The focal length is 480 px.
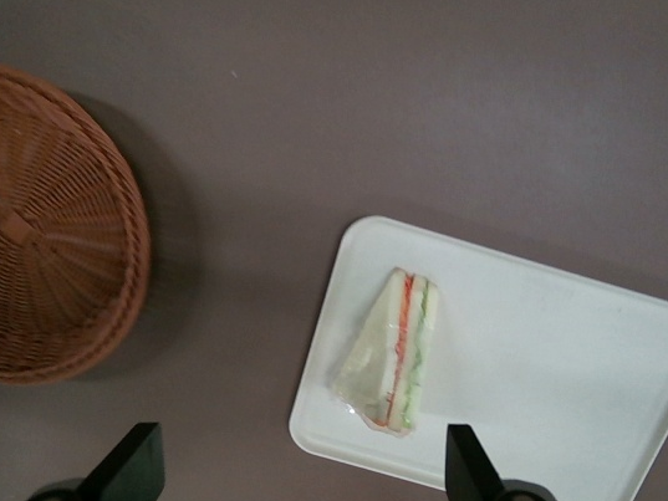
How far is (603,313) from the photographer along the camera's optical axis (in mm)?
462

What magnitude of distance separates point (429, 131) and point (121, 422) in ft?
1.47

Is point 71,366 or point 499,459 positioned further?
point 499,459

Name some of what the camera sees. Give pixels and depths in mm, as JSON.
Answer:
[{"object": "reddish-brown wicker basket", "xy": [30, 219], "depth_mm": 471}, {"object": "sandwich", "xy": [391, 349], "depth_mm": 468}, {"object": "cream tray", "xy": [565, 368], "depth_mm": 476}]

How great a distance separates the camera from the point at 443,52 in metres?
0.43

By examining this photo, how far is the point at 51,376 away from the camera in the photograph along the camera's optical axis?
458mm

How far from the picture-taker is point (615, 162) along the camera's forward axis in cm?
43.6

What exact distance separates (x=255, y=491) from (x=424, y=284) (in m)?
0.31

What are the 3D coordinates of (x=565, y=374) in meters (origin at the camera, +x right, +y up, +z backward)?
(0.235, -0.126, -0.477)

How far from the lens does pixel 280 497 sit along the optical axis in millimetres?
533

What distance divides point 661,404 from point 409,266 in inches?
11.73

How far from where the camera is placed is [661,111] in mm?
425

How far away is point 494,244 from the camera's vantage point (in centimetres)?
45.9

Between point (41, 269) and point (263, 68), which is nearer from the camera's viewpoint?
point (263, 68)

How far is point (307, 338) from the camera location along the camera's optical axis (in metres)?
0.49

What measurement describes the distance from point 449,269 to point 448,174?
3.54 inches

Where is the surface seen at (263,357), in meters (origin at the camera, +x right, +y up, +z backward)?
(-0.074, -0.112, -0.500)

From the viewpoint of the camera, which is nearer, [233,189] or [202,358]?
[233,189]
